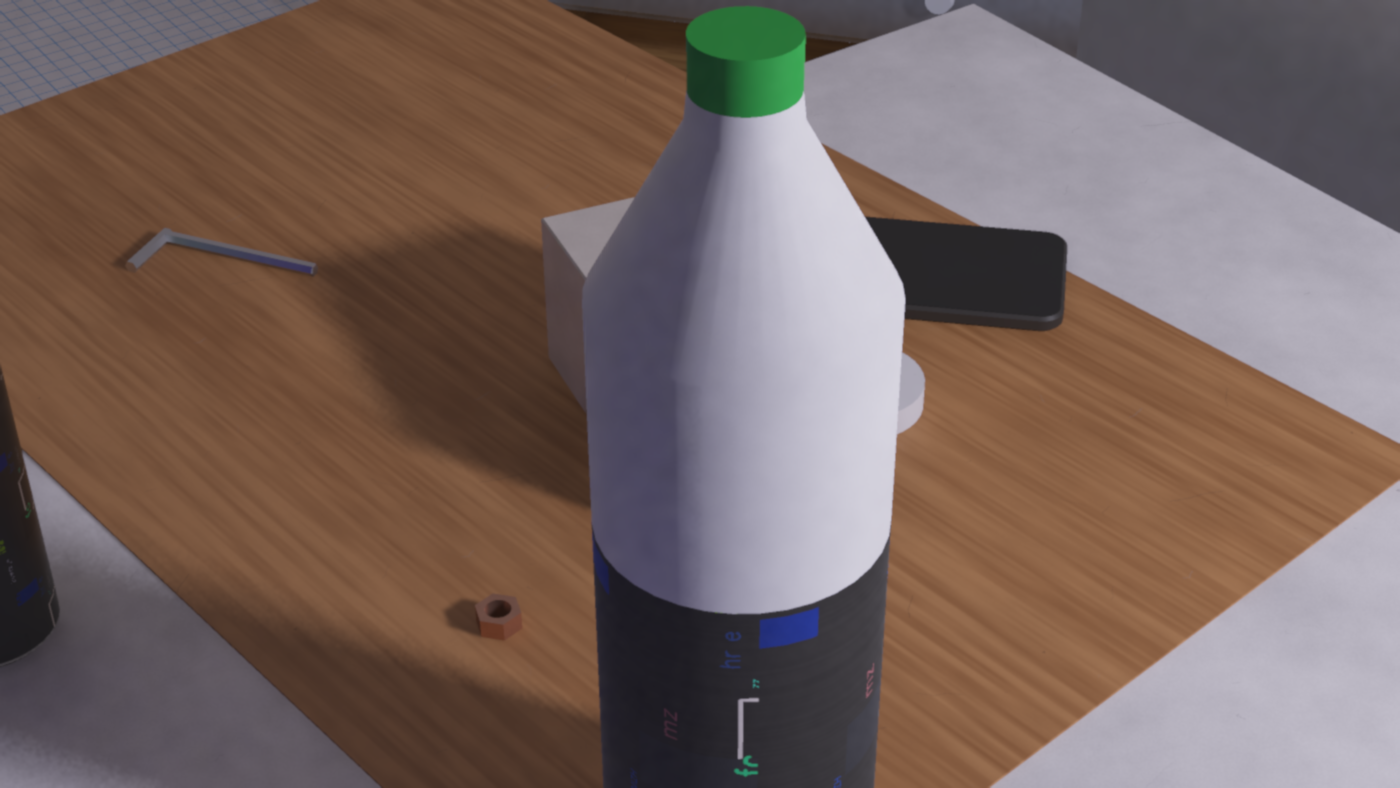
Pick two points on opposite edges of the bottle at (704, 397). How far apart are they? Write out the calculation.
Real size ≈ 8.5 cm
Edge pixels: (586, 397), (898, 397)
Size in the image = 898 - 586 = 312 px
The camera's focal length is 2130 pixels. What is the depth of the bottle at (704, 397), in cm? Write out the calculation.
Distance = focal length · real size / size in the image = 2130 · 8.5 / 312 = 58.0 cm
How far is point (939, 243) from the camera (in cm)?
101.9
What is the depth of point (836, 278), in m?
0.550
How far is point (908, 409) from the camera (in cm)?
90.8
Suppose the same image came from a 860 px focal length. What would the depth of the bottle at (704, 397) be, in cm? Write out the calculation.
Distance = focal length · real size / size in the image = 860 · 8.5 / 312 = 23.4 cm
